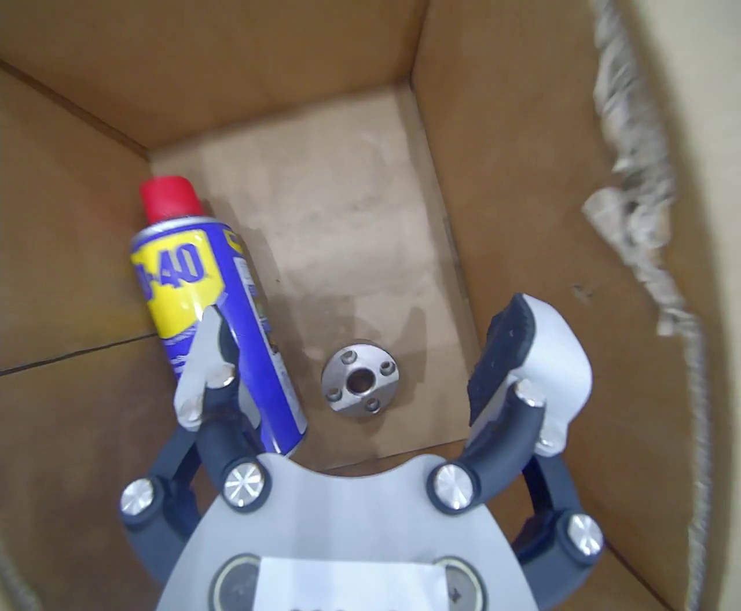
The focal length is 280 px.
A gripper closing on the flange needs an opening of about 6.0 cm.
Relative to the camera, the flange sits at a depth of 21.3 cm.
